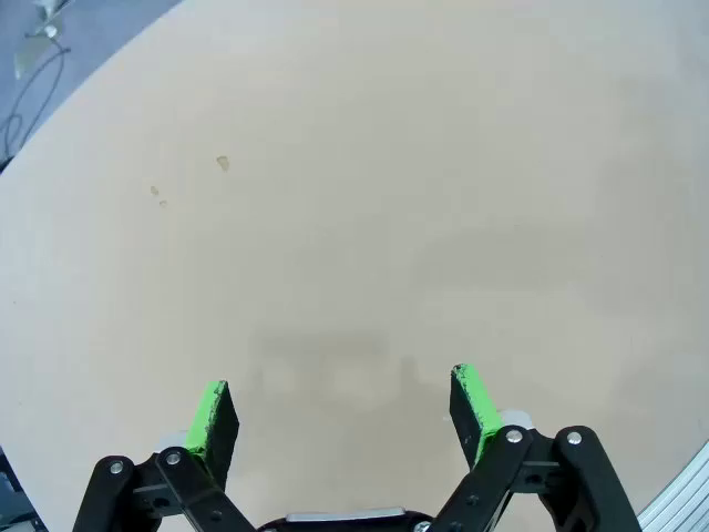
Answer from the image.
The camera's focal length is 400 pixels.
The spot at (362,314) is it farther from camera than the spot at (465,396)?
Yes
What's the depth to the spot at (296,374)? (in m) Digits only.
0.255
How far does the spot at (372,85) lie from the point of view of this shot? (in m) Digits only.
0.272
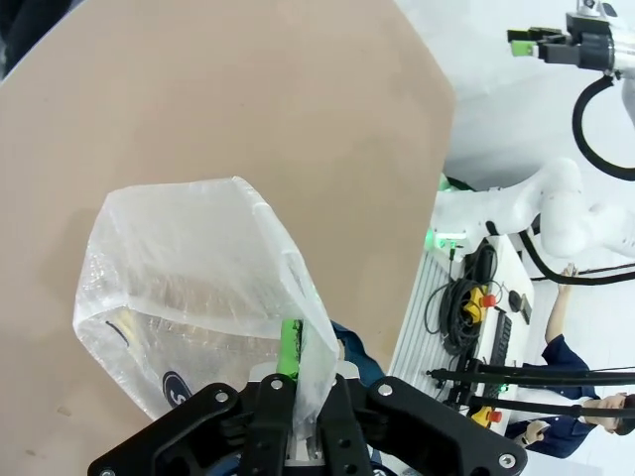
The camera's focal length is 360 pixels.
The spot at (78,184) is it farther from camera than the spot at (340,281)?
No
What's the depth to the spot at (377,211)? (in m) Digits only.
0.527
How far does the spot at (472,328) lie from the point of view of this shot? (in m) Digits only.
0.901
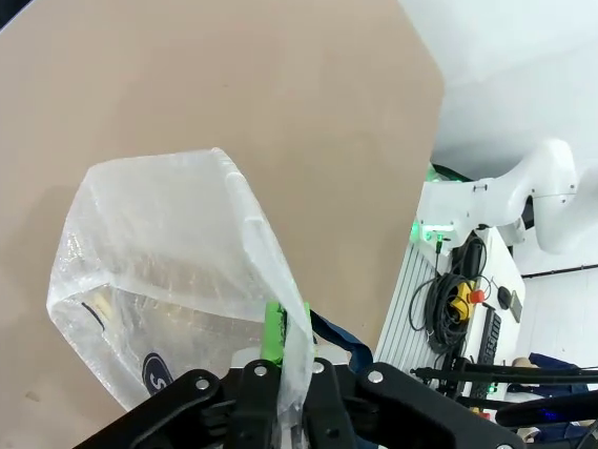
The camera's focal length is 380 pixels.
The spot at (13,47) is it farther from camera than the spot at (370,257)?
No
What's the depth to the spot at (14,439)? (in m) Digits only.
0.214
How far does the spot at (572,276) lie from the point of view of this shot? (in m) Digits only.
1.907
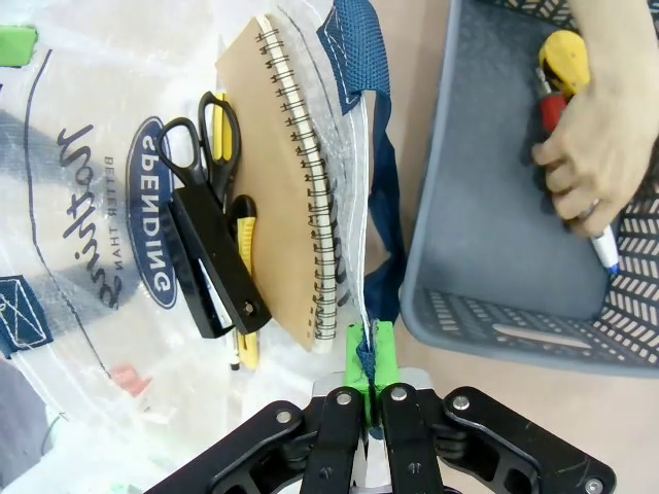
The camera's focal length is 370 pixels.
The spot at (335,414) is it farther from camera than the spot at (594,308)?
No
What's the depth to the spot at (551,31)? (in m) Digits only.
0.314
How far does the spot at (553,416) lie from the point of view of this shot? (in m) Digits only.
0.349
